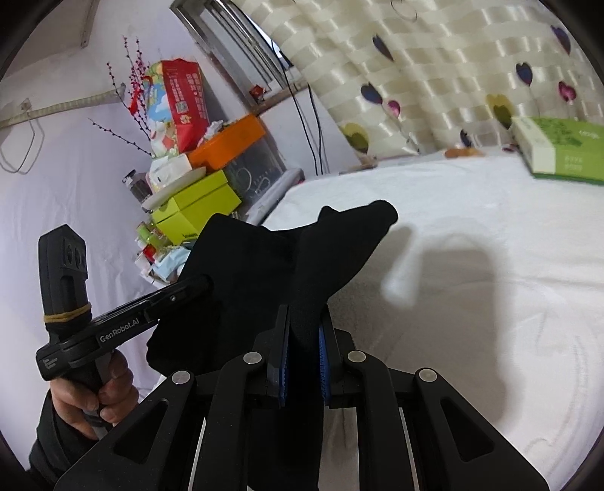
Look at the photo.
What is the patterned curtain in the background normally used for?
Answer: A curtain is normally used to cover a window or opening in order to block light or provide privacy.
Tell me if the surface at column 188, row 227 is farther away than the white bedsheet located at column 491, row 234.
Answer: yes
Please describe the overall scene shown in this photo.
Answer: Two black grippers are in view, one at the bottom and one held by a person's hand at the left, with a piece of black fabric between them. Behind them is a surface covered with a white sheet, with a green and white box resting on it. In the background there are stacked boxes and other items, a white wall, and a pale curtain decorated with heart-shaped motifs.
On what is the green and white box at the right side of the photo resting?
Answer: On the white sheet.
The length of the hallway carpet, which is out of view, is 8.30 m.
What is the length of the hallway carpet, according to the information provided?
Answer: 8.30 m
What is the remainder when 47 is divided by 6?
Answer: The remainder is 5.
